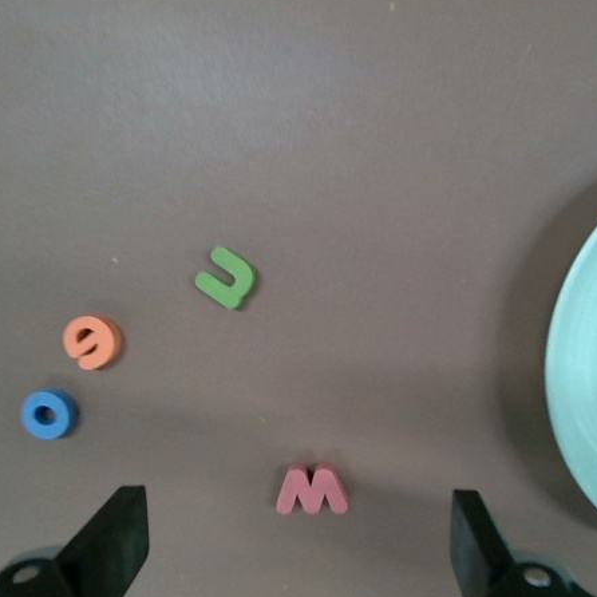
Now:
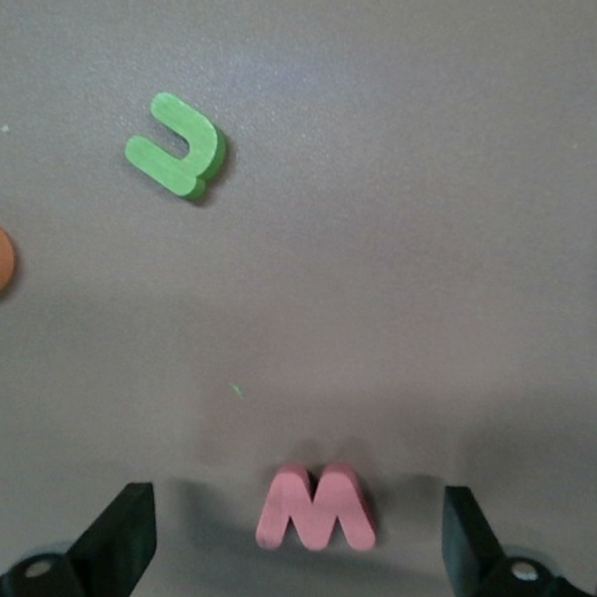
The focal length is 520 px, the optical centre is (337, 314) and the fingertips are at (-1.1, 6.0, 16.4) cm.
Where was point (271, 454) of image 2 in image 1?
[284, 457]
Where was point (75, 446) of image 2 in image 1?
[160, 454]
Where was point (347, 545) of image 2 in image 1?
[330, 511]
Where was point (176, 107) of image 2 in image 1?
[226, 256]
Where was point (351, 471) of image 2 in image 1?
[333, 468]
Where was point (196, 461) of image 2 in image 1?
[237, 461]
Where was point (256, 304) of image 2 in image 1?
[274, 369]
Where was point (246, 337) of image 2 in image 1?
[269, 389]
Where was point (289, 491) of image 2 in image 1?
[296, 480]
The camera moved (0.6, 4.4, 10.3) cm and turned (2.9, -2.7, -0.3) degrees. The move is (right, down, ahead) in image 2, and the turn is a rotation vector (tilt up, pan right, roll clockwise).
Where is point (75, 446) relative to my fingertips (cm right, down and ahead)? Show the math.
In image 1: (160, 454)
Lens distortion: small
With the camera's turn undone = (160, 454) rotated by (-2.9, 2.7, 0.3) degrees = (184, 479)
Parallax in x = 184 - 75 = 109 px
Pixels from centre = 184 - 337 = -153 px
Depth = (focal length · move right - pixels from centre · move ahead) / parallax = (520 · 0.6 - (-153) · 10.3) / 109 = (312 - (-1575.9)) / 109 = 1887.9 / 109 = 17.3 cm
Right of the camera = (x - centre x) · depth / focal length = (75 - 337) · 17.3 / 520 = -8.7 cm
Down from the camera = (y - centre y) · depth / focal length = (446 - 314) · 17.3 / 520 = 4.4 cm
From the fingertips = (right, down, depth) - fingertips = (-8.7, 4.4, 17.3) - (-1.1, 6.0, 16.4) = (-7.6, -1.6, 0.9) cm
Between the fingers? no
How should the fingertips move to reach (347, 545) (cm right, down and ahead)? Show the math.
In image 1: (330, 511)
Lens distortion: small
With the camera's turn undone = (330, 511) rotated by (-2.9, 2.7, 0.3) degrees = (354, 542)
Parallax in x = 354 - 347 = 7 px, too small to triangulate
Depth by eye ≈ 15.9 cm
Right of the camera = (x - centre x) · depth / focal length = (347 - 337) · 15.9 / 520 = 0.3 cm
Down from the camera = (y - centre y) · depth / focal length = (545 - 314) · 15.9 / 520 = 7.1 cm
From the fingertips = (right, down, depth) - fingertips = (0.3, 7.1, 15.9) - (-1.1, 6.0, 16.4) = (1.4, 1.1, -0.5) cm
Between the fingers? maybe
